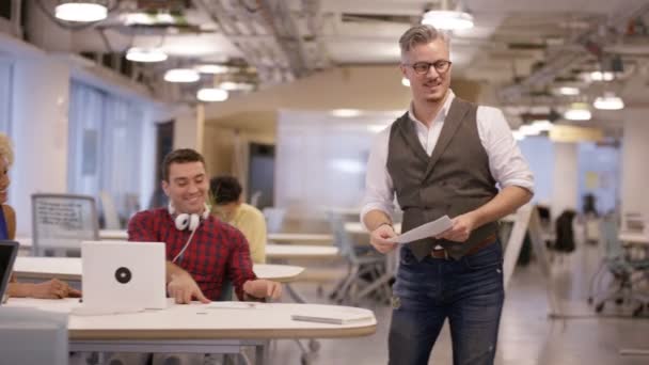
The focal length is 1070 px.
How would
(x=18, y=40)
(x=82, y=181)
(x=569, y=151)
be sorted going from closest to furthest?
(x=18, y=40)
(x=82, y=181)
(x=569, y=151)

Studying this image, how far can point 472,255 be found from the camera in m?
3.23

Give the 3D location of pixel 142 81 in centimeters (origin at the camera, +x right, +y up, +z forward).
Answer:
(-353, 196, 2072)

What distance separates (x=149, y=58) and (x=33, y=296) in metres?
7.80

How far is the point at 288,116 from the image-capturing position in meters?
17.9

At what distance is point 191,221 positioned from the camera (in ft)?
13.9

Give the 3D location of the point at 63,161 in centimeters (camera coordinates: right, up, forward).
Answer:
(-369, 29, 1509)

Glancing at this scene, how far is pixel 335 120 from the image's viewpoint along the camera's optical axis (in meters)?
18.0

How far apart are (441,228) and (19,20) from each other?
1203cm

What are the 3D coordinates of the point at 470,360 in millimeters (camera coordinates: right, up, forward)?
(445, -543, 3262)

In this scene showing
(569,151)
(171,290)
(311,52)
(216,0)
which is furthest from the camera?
(569,151)

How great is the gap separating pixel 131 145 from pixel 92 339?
2029 centimetres

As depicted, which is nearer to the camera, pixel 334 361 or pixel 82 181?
pixel 334 361

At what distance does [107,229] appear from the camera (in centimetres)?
1026

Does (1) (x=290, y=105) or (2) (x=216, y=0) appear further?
(1) (x=290, y=105)

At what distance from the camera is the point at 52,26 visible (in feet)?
48.1

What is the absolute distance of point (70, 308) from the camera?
3469mm

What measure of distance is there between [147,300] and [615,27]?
1057cm

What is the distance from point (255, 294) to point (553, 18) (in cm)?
1052

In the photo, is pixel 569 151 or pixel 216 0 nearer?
pixel 216 0

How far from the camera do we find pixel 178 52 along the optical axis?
16.8 metres

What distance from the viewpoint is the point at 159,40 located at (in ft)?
50.1

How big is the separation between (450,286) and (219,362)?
131 centimetres
